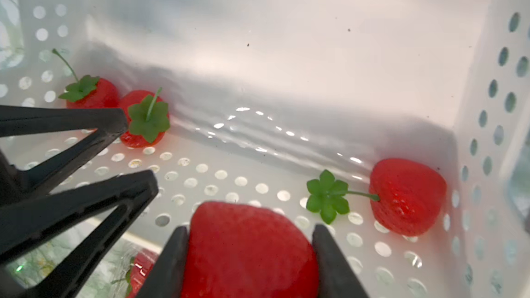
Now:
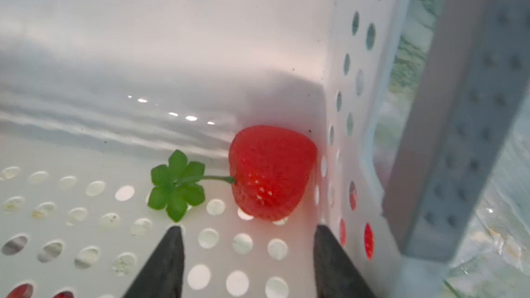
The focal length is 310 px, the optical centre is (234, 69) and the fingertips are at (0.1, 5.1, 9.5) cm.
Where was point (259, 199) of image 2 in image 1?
[403, 214]
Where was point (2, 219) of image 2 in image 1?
[206, 198]
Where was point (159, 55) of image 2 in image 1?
[318, 95]
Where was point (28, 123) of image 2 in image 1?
[210, 135]
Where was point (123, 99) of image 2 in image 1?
[286, 126]
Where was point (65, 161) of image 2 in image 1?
[237, 165]
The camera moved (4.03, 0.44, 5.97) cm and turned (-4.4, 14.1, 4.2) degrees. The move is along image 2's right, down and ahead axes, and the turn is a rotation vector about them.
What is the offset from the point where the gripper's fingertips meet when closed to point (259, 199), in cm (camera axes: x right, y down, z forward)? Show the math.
In image 1: (403, 214)
Lens distortion: small
Without the rotation = (403, 214) rotated by (4.4, -14.1, -4.2) degrees = (319, 165)
Shift in x = 319 − 259 = 60 px
Pixels from centre = 319 − 234 = 85 px
Depth = (focal length × move right − pixels from centre × move ahead) / shift = (310 × 4.03 − 85 × 5.97) / 60 = (1249.3 − 507.45) / 60 = 741.85 / 60 = 12.4 cm
Right of the camera ≈ 1.0 cm
Down from the camera ≈ 4.9 cm
Offset = (right, down, depth) − fingertips = (1.0, 4.9, 12.4) − (0.1, 5.1, 9.5) = (0.9, -0.2, 2.9) cm
Would closing now pinch that exact spot? no
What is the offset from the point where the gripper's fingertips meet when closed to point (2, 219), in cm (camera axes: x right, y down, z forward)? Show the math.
In image 1: (206, 198)
Lens distortion: small
Without the rotation = (206, 198) rotated by (4.4, -14.1, -4.2) degrees = (137, 181)
Shift in x = 137 − 2 = 135 px
Pixels from centre = 137 − 234 = -97 px
Depth = (focal length × move right − pixels from centre × move ahead) / shift = (310 × 4.03 − (-97) × 5.97) / 135 = (1249.3 − (-579.09)) / 135 = 1828.39 / 135 = 13.5 cm
Right of the camera ≈ -10.1 cm
Down from the camera ≈ 6.2 cm
Offset = (right, down, depth) − fingertips = (-10.1, 6.2, 13.5) − (0.1, 5.1, 9.5) = (-10.2, 1.1, 4.0) cm
Would closing now pinch that exact spot? no
